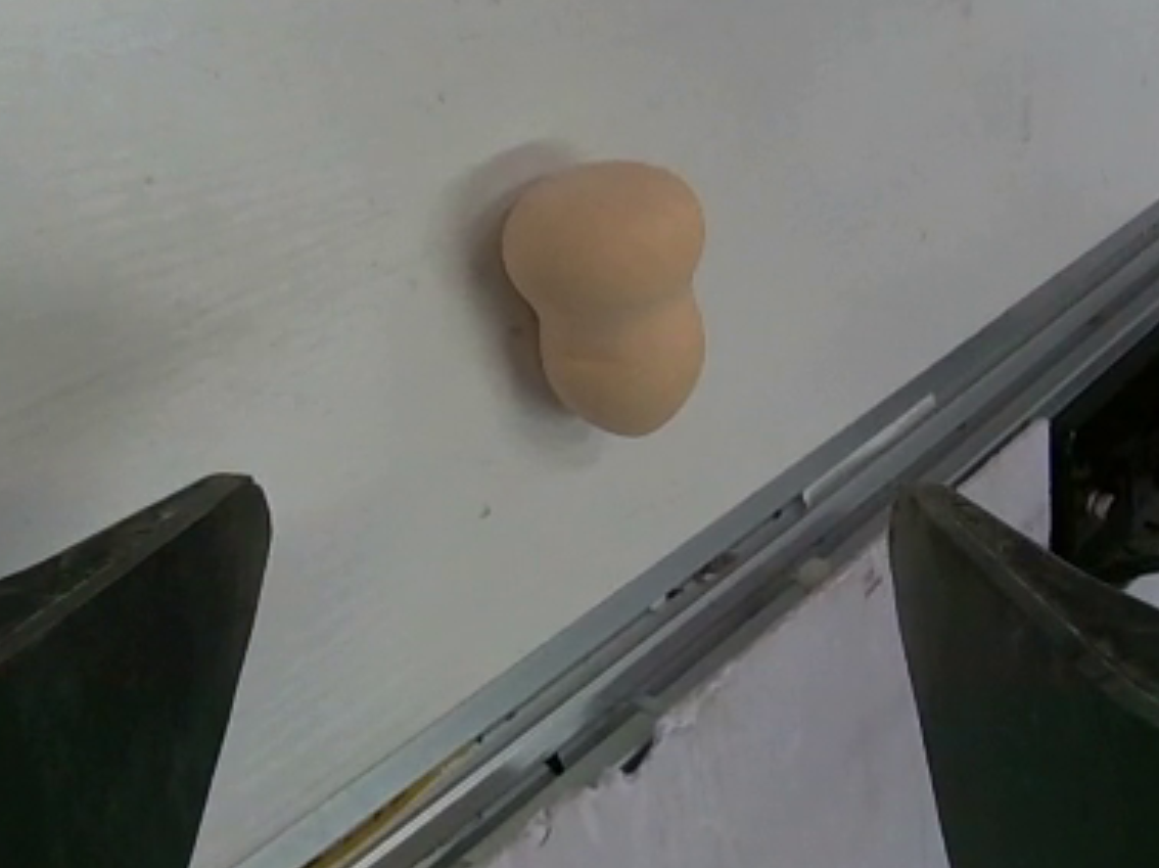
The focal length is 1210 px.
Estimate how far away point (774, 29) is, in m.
0.290
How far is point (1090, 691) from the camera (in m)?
0.086
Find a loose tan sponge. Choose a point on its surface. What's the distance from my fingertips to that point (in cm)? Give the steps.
Where the fingertips would meet: at (571, 506), depth ≈ 14.9 cm
Loose tan sponge: at (611, 302), depth ≈ 22.2 cm
Forward = object depth − fingertip depth = 22.2 − 14.9 = 7.3 cm
Right of the fingertips ≈ 0.5 cm
Down from the fingertips ≈ -2.9 cm
Total distance = √(forward² + right² + down²) = √(7.3² + 0.5² + (-2.9)²) = 7.9 cm
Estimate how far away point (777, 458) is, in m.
0.314
